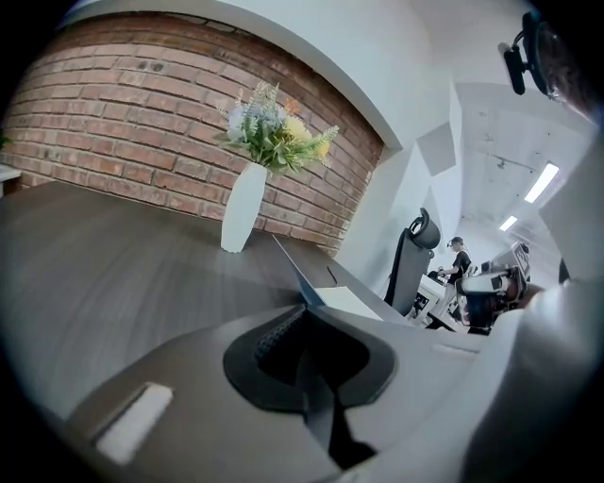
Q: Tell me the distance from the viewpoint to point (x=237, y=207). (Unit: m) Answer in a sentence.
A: Looking through the camera, point (x=237, y=207) is about 0.285 meters away.
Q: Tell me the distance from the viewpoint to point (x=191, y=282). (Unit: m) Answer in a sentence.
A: Looking through the camera, point (x=191, y=282) is about 0.186 meters away.
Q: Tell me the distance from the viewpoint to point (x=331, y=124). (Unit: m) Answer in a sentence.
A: Looking through the camera, point (x=331, y=124) is about 0.503 meters away.
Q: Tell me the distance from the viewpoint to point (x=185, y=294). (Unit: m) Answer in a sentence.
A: Looking through the camera, point (x=185, y=294) is about 0.162 meters away.
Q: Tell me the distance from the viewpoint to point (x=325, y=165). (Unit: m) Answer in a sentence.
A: Looking through the camera, point (x=325, y=165) is about 0.574 meters away.
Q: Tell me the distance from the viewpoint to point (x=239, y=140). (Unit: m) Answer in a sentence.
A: Looking through the camera, point (x=239, y=140) is about 0.231 meters away.
